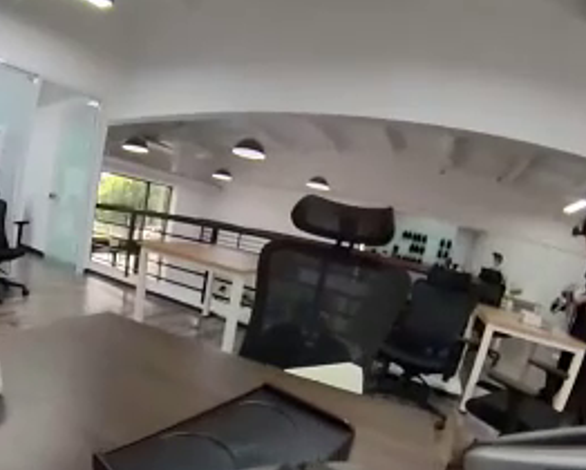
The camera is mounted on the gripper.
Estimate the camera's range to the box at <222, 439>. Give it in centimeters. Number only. 28.4
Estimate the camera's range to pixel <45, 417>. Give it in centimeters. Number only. 32.8
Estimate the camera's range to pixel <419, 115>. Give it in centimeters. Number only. 259.1
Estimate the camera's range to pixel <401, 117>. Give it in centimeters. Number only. 265.0
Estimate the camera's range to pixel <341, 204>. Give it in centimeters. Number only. 118.4
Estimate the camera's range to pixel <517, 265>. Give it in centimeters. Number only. 402.4
